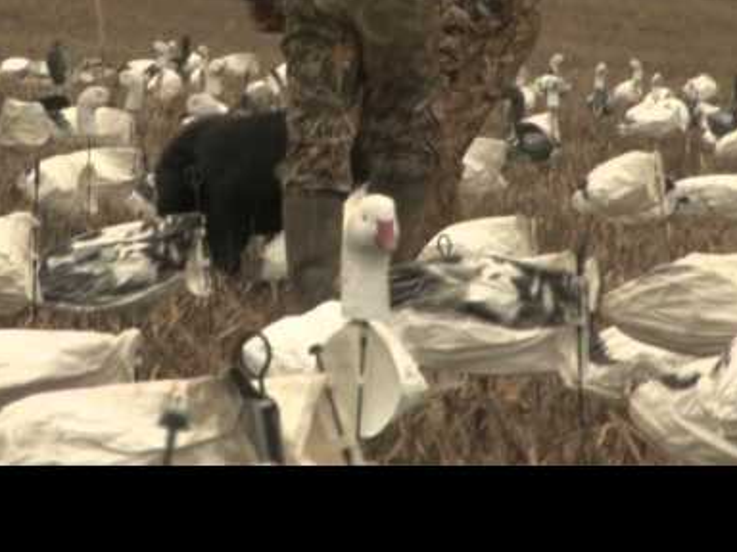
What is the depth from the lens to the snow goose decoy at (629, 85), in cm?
2601.6
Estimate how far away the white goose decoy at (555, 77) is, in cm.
2474.2
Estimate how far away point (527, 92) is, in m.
25.04
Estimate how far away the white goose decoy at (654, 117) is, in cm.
2160.9
